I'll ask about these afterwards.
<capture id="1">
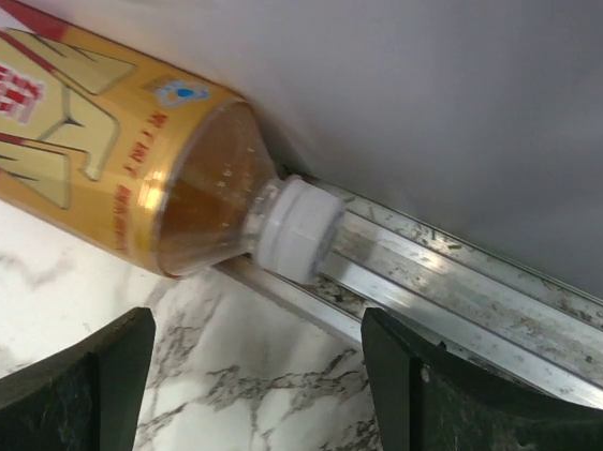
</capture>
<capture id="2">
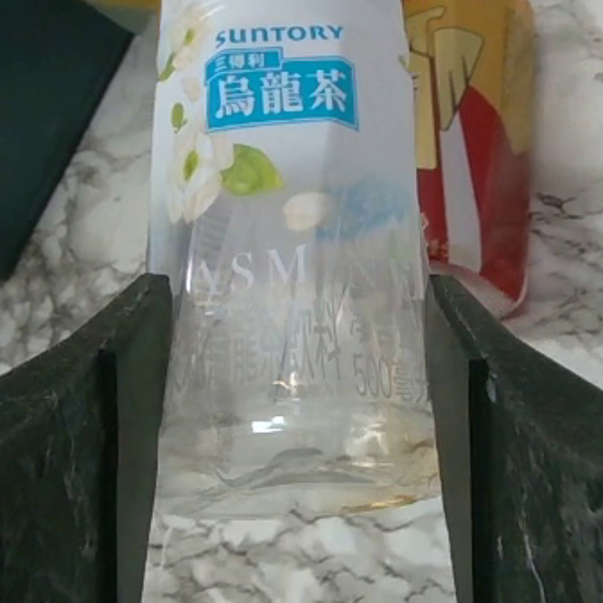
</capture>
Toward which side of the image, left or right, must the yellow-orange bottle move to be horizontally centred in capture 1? right
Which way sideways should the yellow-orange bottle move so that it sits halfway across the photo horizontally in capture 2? left
